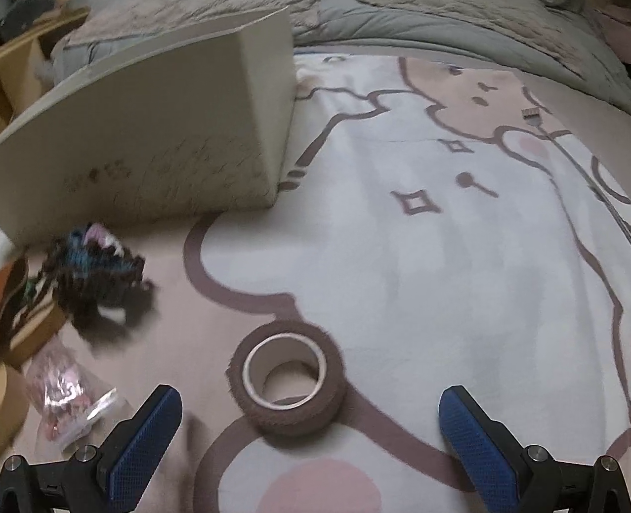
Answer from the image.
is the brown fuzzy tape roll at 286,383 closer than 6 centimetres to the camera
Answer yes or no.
No
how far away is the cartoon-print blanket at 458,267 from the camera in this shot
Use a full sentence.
The camera sees the cartoon-print blanket at 458,267 at a depth of 15.2 centimetres.
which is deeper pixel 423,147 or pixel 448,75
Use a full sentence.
Of the pair pixel 423,147 and pixel 448,75, the one farther out is pixel 448,75.
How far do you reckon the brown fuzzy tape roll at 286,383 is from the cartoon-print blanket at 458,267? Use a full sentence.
The 3D distance between the brown fuzzy tape roll at 286,383 and the cartoon-print blanket at 458,267 comes to 10.7 centimetres.
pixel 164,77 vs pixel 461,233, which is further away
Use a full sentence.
Of pixel 164,77 and pixel 461,233, the camera is farther from pixel 461,233.
